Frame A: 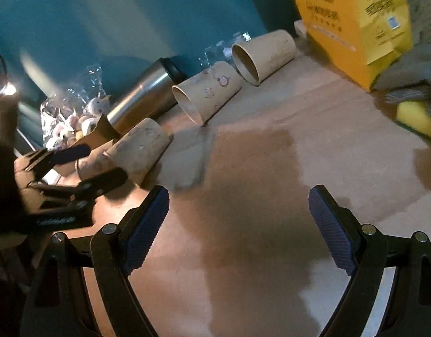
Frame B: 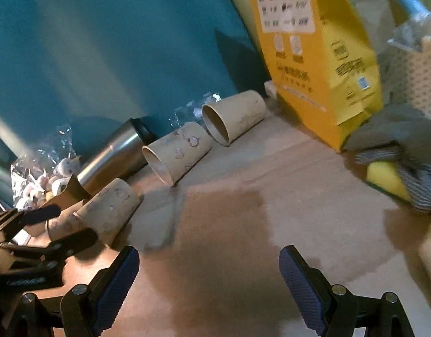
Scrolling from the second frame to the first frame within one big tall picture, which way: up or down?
down

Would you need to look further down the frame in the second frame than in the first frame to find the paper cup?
yes

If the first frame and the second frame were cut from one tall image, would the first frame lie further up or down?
down

